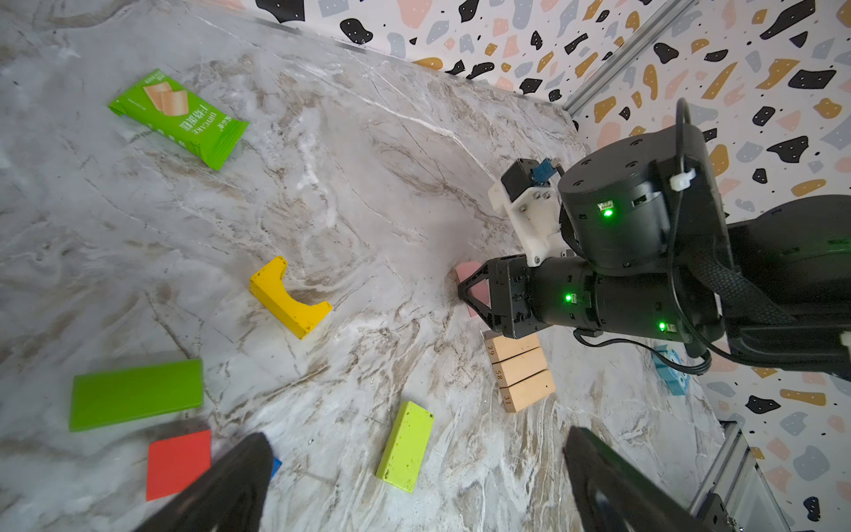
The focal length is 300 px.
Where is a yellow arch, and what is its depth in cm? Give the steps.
Location: (287, 299)
Edges: (261, 269), (317, 325)
Apparent span = √((317 - 261)² + (325 - 269)²) = 79 px
Physical span ≈ 5.8 cm
Distance = focal length × physical span / apparent span = 300 × 5.8 / 79 = 22.0 cm
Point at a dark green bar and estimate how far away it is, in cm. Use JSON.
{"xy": [135, 393], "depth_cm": 18.3}
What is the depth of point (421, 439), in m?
0.260
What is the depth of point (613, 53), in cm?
64.6
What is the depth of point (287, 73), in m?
0.341
